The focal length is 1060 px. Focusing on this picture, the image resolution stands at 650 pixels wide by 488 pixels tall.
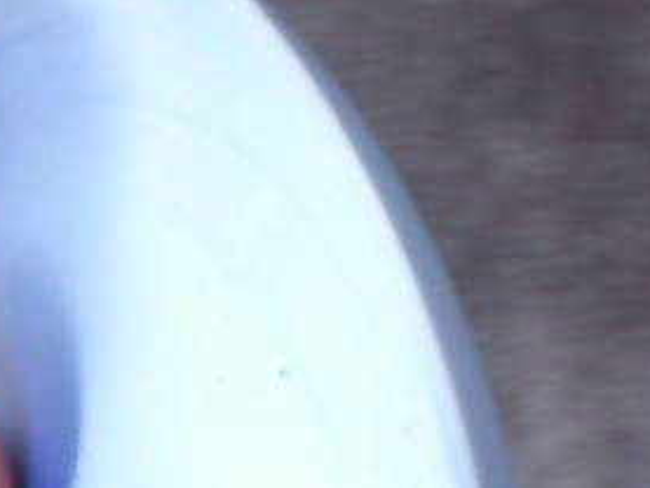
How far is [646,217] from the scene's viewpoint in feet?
0.534

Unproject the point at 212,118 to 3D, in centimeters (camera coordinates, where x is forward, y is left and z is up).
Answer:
(14.6, 1.4, 1.6)

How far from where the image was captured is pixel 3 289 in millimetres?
189

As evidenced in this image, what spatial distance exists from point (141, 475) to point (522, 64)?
0.297 ft

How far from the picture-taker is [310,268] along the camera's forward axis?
0.135 meters

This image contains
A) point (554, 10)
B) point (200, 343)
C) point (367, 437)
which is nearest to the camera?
point (367, 437)

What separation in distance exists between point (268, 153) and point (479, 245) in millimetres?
59

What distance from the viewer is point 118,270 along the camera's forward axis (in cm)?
16.8

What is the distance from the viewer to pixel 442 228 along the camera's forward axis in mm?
191

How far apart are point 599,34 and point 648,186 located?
0.026 metres

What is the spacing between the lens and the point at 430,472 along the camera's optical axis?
0.402ft

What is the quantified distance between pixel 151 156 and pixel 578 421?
0.078m

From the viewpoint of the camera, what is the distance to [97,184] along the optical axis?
168 mm

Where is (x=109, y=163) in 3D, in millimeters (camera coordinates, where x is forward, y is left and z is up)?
(165, 31, 11)

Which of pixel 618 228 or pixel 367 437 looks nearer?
pixel 367 437

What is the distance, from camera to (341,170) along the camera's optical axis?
98 mm

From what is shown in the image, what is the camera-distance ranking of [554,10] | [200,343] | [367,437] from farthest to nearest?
[554,10] > [200,343] > [367,437]

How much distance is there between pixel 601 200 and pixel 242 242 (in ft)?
0.196

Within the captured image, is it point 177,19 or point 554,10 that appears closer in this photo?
point 177,19

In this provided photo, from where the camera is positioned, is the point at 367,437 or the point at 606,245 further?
the point at 606,245

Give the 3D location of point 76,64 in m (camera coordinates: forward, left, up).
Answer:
(0.165, 0.034, 0.025)

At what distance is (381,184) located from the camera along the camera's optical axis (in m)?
0.095

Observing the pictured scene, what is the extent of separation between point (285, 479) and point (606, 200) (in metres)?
0.068
